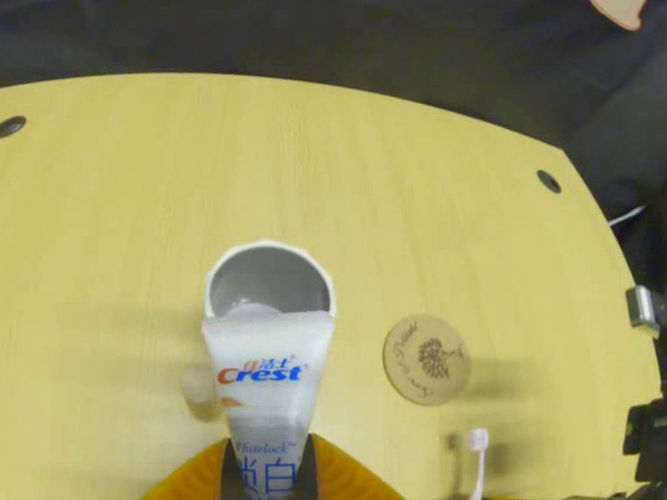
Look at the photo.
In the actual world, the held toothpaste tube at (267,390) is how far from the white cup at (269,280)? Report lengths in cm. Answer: 14.6 cm.
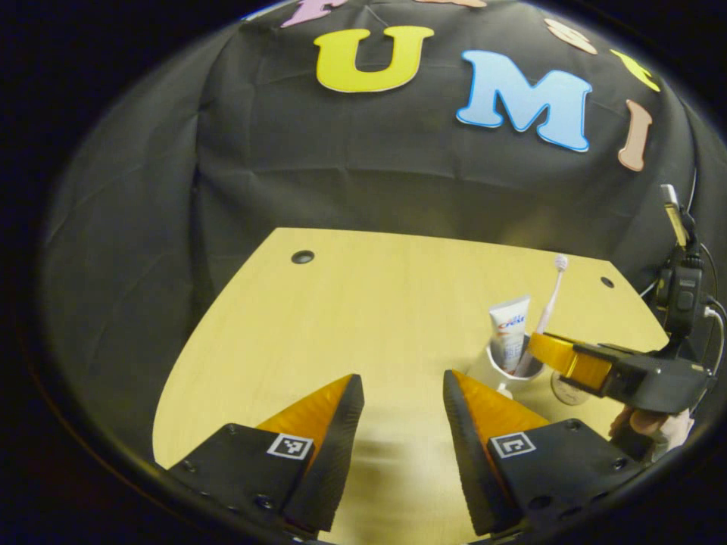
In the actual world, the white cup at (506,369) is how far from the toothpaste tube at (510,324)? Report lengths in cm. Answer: 7.8 cm.
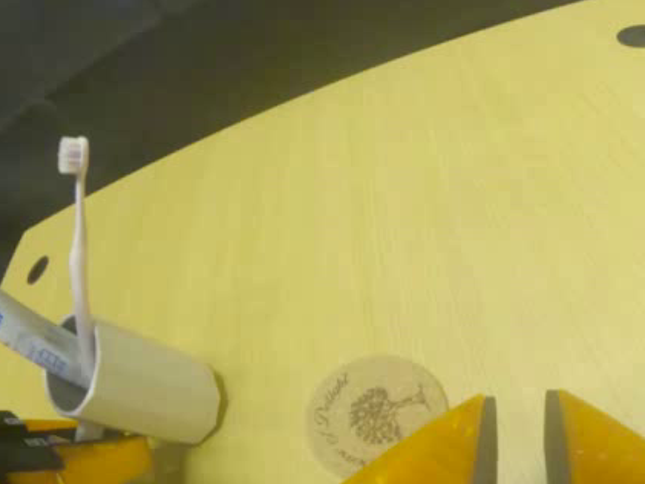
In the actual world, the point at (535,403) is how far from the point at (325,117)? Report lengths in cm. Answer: 40.0 cm.
